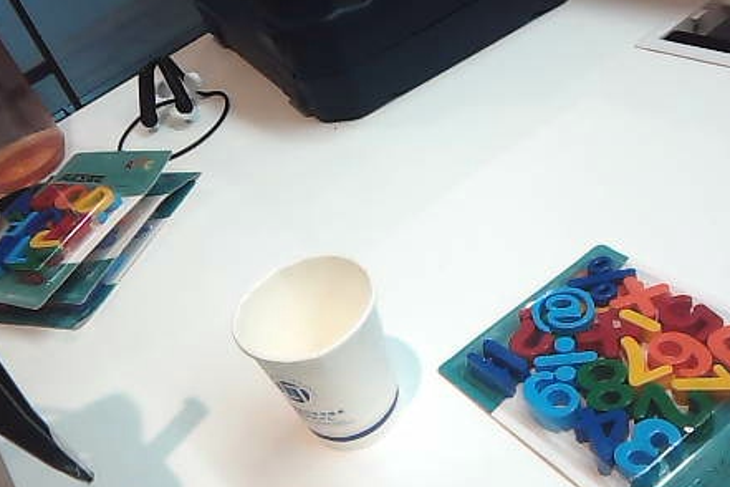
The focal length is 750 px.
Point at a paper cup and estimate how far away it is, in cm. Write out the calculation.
Pixel: (305, 323)
Edges: (273, 273), (390, 412)
Apparent span = √((390 - 273)² + (412 - 273)²) = 182 px
True span ≈ 9.5 cm
Distance from the camera = focal length · true span / apparent span = 750 · 9.5 / 182 = 39.1 cm
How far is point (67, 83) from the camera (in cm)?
258.0
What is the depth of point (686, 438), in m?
0.337
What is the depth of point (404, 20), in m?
0.614
